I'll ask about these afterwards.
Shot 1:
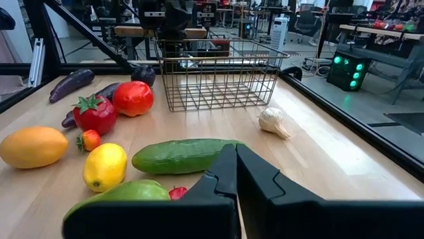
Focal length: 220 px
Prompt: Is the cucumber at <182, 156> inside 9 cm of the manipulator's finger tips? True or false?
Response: False.

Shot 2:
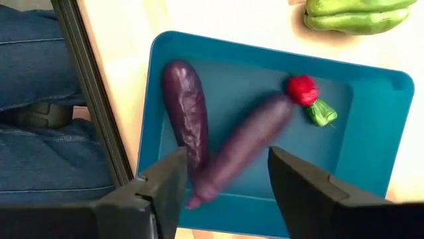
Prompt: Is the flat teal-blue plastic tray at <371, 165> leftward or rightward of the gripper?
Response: Right.

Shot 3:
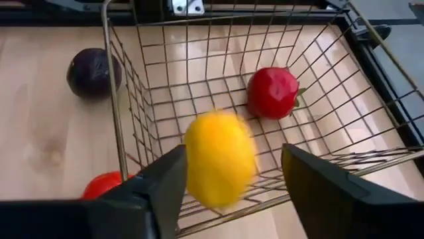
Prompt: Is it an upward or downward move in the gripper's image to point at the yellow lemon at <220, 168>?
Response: Down.

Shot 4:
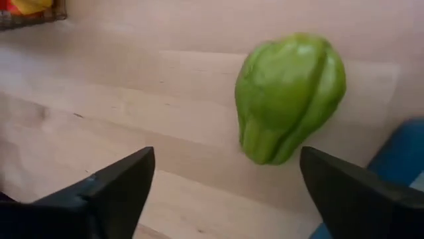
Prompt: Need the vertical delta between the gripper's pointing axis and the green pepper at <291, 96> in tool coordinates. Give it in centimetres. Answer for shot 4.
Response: 2.1 cm up.

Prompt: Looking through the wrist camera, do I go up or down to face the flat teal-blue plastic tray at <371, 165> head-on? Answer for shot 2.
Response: Down.

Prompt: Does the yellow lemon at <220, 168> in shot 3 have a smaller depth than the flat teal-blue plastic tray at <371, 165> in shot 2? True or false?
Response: True.

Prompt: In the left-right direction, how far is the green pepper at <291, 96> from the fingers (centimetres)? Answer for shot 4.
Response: 4.0 cm to the right.

